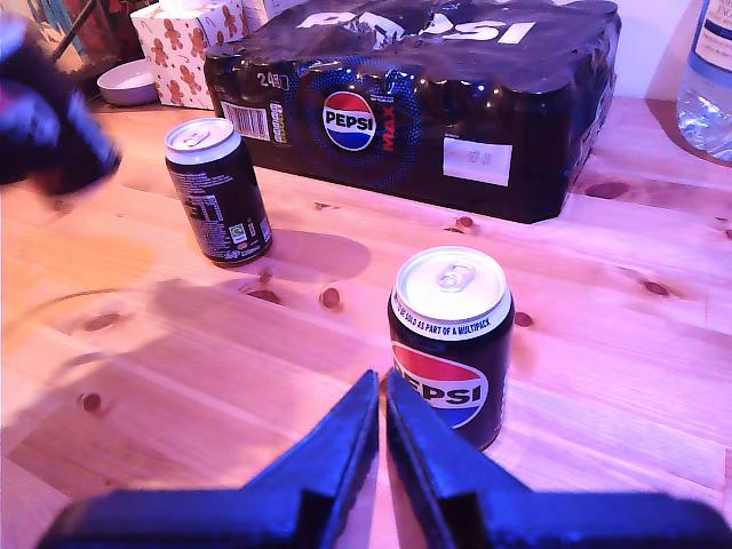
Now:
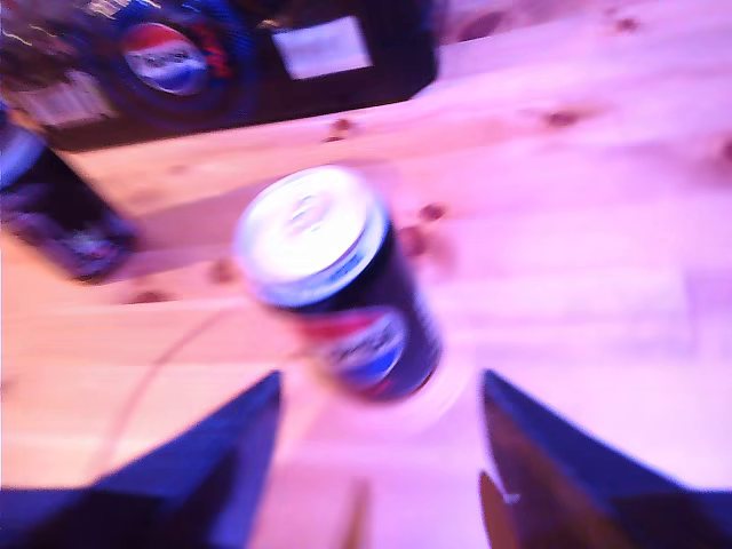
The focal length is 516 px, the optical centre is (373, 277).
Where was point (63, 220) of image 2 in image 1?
[232, 210]
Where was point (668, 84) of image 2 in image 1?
out of view
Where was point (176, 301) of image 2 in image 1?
[284, 306]
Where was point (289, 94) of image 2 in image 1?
[433, 183]
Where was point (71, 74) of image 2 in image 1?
[271, 105]
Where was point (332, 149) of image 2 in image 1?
[451, 237]
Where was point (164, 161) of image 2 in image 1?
[309, 195]
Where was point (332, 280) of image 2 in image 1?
[454, 332]
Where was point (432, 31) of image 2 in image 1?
[569, 179]
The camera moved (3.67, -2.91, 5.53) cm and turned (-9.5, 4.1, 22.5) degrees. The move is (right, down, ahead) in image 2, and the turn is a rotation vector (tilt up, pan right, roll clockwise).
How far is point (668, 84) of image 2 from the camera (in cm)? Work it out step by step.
In image 1: out of view, so can't triangulate
Estimated depth ≈ 33.1 cm
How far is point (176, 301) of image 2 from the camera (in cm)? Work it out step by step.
In image 1: (284, 306)
Lens distortion: small
With the camera's turn undone = (284, 306) rotated by (9.5, -4.1, -22.5) degrees = (248, 262)
Parallax in x = 248 - 176 = 72 px
Pixels from centre = 248 - 373 = -125 px
Depth = (focal length * move right - pixels from centre * move ahead) / parallax = (516 * 3.67 - (-125) * 5.53) / 72 = (1893.72 - (-691.25)) / 72 = 2584.97 / 72 = 35.9 cm
